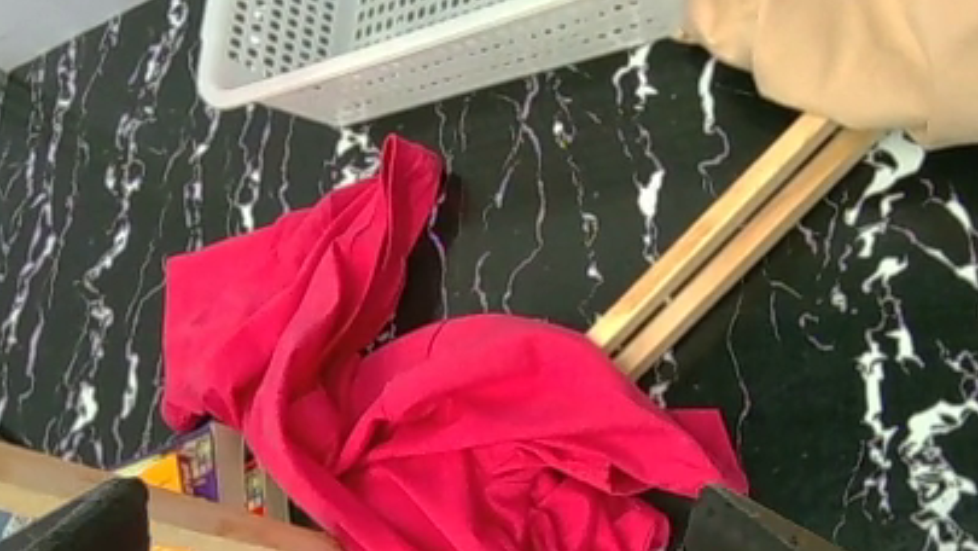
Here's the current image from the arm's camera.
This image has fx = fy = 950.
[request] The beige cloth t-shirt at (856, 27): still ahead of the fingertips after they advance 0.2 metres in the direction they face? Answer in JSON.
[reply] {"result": true}
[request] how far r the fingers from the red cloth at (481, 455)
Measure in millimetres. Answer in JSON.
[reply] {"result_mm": 328}
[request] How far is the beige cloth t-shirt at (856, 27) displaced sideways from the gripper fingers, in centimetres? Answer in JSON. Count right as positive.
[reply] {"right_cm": 20.4}
